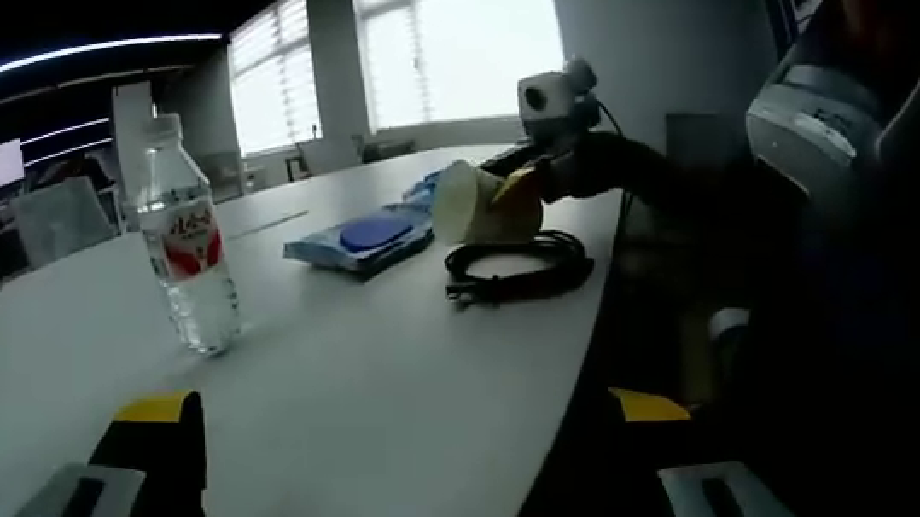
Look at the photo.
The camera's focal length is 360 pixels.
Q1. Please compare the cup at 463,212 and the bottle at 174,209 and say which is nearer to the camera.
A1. the bottle

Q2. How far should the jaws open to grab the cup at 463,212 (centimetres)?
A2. 5.7 cm

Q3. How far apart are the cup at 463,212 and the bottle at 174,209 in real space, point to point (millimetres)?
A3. 219 mm

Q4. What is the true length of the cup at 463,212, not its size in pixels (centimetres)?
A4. 9.7 cm

